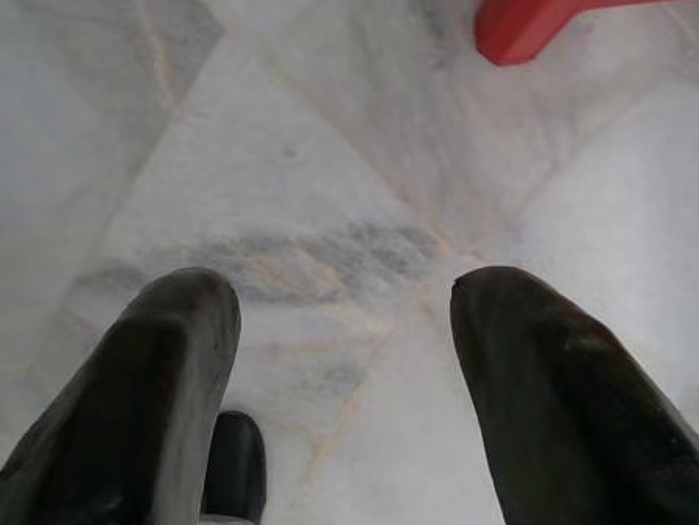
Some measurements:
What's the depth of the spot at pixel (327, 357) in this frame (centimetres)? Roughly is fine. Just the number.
67
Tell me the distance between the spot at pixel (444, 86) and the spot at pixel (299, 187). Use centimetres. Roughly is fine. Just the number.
20
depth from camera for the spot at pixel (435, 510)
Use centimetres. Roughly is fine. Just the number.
67
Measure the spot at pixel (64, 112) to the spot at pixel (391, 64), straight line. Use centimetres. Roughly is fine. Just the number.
37
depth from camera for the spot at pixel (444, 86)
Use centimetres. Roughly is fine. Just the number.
71
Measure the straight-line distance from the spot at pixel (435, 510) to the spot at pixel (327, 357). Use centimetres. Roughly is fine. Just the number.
20
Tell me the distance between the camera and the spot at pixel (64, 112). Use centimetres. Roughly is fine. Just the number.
68
